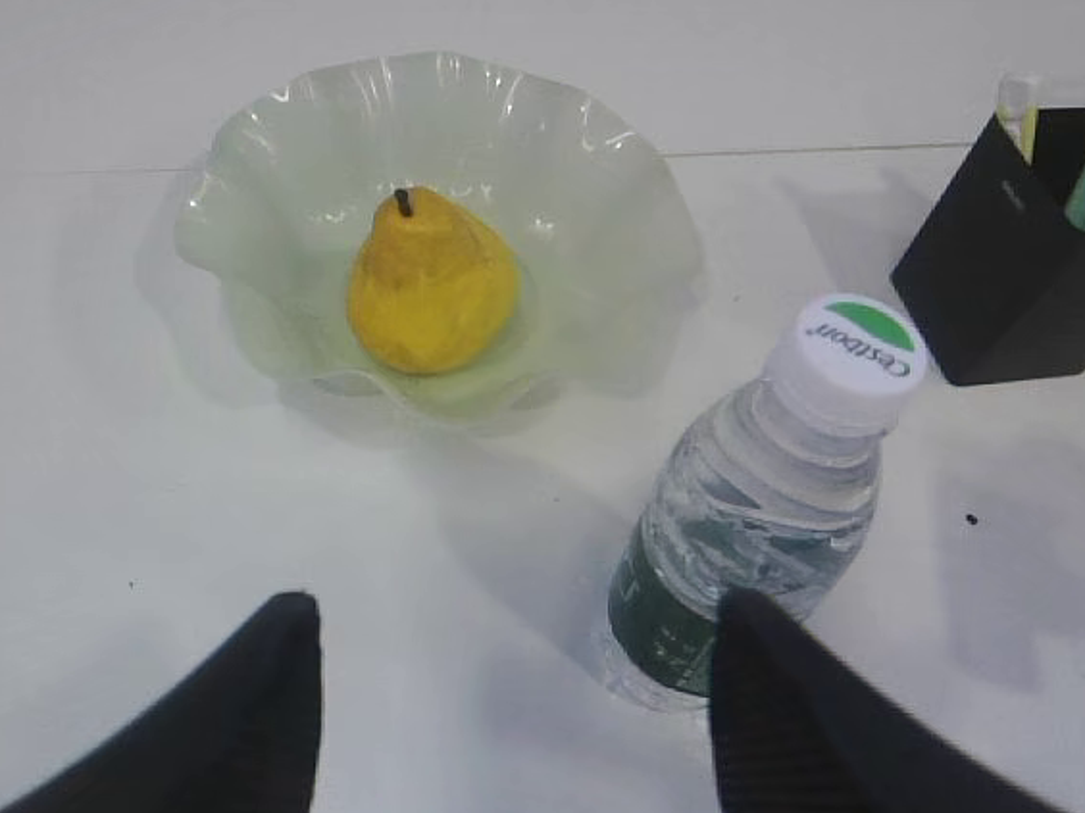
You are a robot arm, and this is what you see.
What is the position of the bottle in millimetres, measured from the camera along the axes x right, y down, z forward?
(68, 22, 243)
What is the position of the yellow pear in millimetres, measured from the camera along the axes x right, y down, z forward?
(-25, -52, 368)
